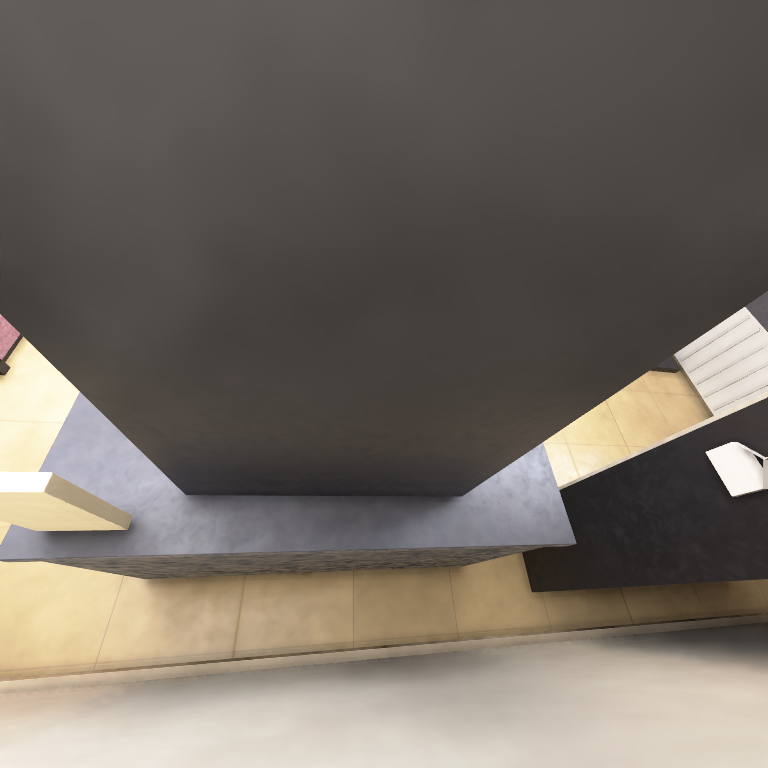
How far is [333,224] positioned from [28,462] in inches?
77.94

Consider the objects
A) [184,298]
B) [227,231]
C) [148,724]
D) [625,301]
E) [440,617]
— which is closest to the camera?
[227,231]

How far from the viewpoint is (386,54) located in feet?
0.572

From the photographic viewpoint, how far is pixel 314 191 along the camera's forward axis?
0.230 meters

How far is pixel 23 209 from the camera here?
231 millimetres

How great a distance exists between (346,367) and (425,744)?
573 millimetres

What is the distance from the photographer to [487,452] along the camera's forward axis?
670 millimetres

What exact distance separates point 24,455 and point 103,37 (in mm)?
1995

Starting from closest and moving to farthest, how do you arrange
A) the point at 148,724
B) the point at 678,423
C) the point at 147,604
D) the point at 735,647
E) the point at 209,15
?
1. the point at 209,15
2. the point at 148,724
3. the point at 735,647
4. the point at 147,604
5. the point at 678,423

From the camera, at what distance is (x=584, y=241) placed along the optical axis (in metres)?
0.274

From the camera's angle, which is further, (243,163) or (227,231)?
(227,231)

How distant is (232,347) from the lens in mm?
363

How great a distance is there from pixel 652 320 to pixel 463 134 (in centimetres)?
29.7

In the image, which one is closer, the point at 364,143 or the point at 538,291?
the point at 364,143

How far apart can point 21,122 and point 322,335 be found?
237 millimetres

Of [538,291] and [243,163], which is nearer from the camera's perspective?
[243,163]

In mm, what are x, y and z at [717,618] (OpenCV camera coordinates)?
(1616, 1136, 1629)

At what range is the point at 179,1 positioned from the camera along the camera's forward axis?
156 mm

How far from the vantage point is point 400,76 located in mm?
182

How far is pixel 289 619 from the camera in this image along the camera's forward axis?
134.9 cm

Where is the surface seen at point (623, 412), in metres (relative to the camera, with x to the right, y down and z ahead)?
(1.682, 0.200, 2.361)

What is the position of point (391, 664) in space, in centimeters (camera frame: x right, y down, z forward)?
(2.5, 94.8, 113.6)

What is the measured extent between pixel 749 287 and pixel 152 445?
805mm
